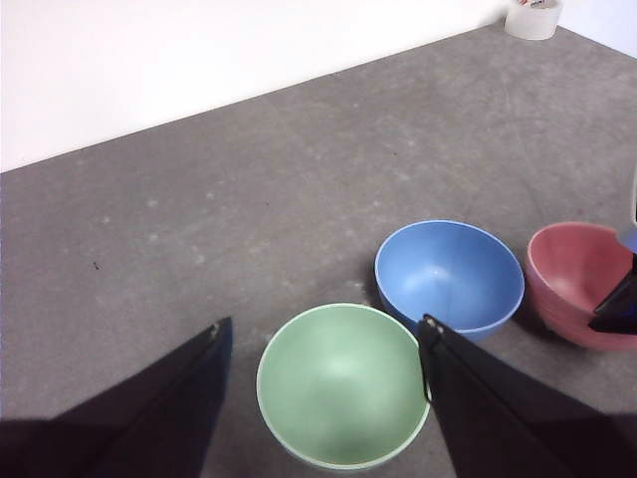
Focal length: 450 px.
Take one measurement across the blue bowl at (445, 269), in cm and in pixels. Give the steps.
Actual span ≈ 14.6 cm
Edge pixels: (375, 269), (524, 288)
Span in the image = √((524 - 375)² + (288 - 269)²) = 150 px
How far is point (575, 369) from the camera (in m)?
0.463
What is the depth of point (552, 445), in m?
0.071
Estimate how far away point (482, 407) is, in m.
0.093
